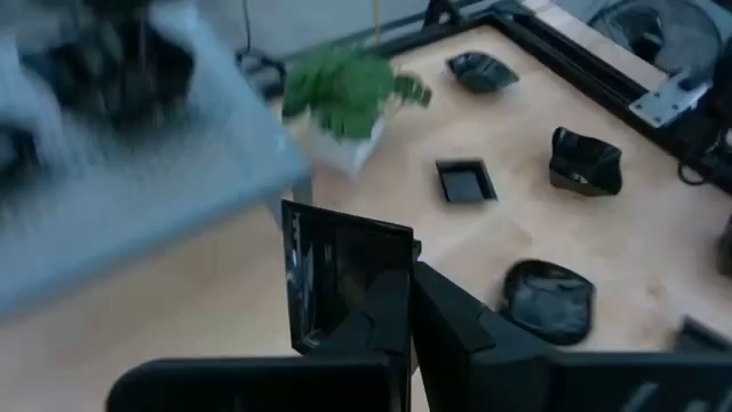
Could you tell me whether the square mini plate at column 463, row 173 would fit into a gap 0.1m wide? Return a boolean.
true
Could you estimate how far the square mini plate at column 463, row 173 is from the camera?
Maybe 18.0in.
